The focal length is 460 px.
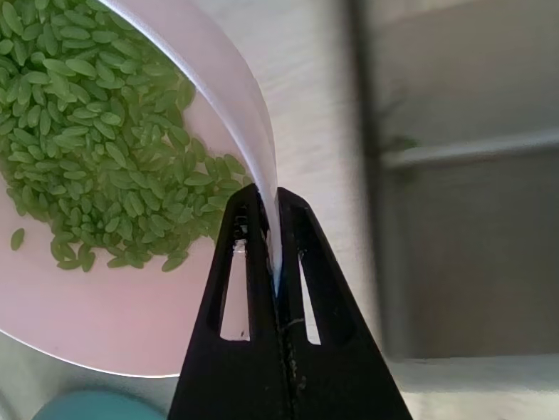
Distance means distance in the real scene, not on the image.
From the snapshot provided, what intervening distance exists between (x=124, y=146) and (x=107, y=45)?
0.04 metres

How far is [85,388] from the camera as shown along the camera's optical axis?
26.6 cm

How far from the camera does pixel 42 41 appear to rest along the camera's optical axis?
0.15 metres

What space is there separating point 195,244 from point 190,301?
0.88 inches

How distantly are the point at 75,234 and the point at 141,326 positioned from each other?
48 millimetres

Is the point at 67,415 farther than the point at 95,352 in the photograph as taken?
Yes

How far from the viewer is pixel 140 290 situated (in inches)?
7.18

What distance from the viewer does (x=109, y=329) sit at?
17.4 cm

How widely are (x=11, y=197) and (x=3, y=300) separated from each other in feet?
0.14

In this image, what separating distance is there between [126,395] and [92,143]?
6.77 inches

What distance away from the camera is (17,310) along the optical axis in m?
0.17

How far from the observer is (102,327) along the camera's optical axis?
17.5cm

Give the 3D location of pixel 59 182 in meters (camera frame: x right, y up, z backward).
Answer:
(-0.088, 0.011, -0.174)

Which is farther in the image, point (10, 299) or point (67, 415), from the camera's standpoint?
point (67, 415)

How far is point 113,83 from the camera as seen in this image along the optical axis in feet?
0.50

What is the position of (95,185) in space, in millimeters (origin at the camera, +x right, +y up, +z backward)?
(-72, 10, -173)

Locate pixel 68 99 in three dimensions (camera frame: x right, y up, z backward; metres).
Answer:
(-0.074, 0.039, -0.155)

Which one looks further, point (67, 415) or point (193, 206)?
point (67, 415)

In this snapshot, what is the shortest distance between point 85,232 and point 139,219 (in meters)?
0.03

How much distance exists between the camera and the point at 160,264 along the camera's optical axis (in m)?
0.18

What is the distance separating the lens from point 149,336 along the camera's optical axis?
0.17 metres
